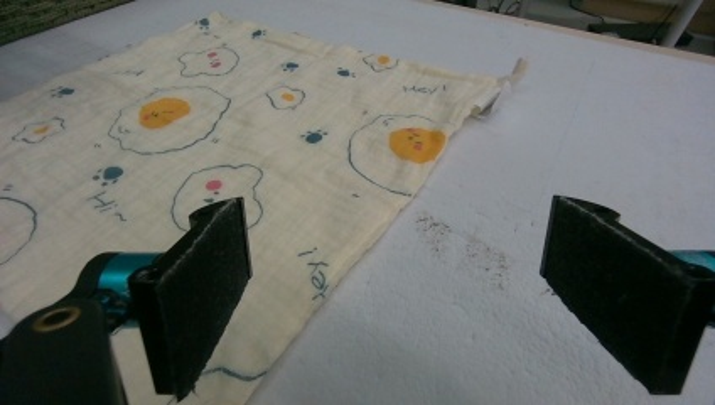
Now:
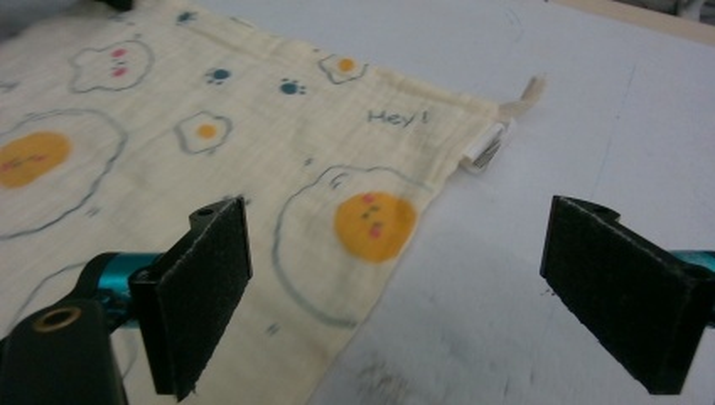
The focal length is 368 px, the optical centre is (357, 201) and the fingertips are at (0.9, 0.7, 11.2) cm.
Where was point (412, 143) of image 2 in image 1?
[437, 102]
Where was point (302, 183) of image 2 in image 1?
[362, 123]
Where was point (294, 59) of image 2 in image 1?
[344, 57]
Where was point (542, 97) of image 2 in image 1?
[527, 72]
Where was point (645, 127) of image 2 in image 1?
[603, 96]
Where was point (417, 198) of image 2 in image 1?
[445, 129]
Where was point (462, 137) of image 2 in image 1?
[473, 96]
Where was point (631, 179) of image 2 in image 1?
[594, 125]
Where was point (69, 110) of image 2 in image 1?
[185, 86]
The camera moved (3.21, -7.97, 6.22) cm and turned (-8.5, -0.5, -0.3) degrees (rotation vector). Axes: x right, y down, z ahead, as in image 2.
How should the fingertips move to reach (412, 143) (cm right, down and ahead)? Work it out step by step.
Match in image 1: (437, 102)
Lens distortion: small
Corrected for the turn = (437, 102) rotated by (8.5, 0.5, 0.3) degrees = (445, 41)
Disparity in y = 41 - 143 = -102 px
Pixels from centre = 41 - 201 = -160 px
Depth = (focal length * move down - pixels from centre * move ahead) / disparity = (368 * (-7.97) - (-160) * 6.22) / (-102) = (-2932.96 - (-995.2)) / (-102) = -1937.76 / (-102) = 19.0 cm
Right of the camera = (x - centre x) * depth / focal length = (412 - 357) * 19.0 / 368 = 2.8 cm
Down from the camera = (y - centre y) * depth / focal length = (143 - 201) * 19.0 / 368 = -3.0 cm
From the fingertips = (right, down, depth) - fingertips = (2.8, -3.0, 19.0) - (0.9, 0.7, 11.2) = (1.9, -3.7, 7.8) cm
Would closing now pinch that exact spot? no
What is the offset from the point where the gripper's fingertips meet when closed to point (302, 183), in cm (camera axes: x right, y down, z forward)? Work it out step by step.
Match in image 1: (362, 123)
Lens distortion: small
Corrected for the turn = (362, 123) rotated by (8.5, 0.5, 0.3) degrees = (366, 64)
Disparity in y = 64 - 183 = -119 px
Pixels from centre = 64 - 201 = -137 px
Depth = (focal length * move down - pixels from centre * move ahead) / disparity = (368 * (-7.97) - (-137) * 6.22) / (-119) = (-2932.96 - (-852.14)) / (-119) = -2080.82 / (-119) = 17.5 cm
Right of the camera = (x - centre x) * depth / focal length = (302 - 357) * 17.5 / 368 = -2.6 cm
Down from the camera = (y - centre y) * depth / focal length = (183 - 201) * 17.5 / 368 = -0.9 cm
From the fingertips = (right, down, depth) - fingertips = (-2.6, -0.9, 17.5) - (0.9, 0.7, 11.2) = (-3.5, -1.6, 6.3) cm
Would closing now pinch that exact spot? no
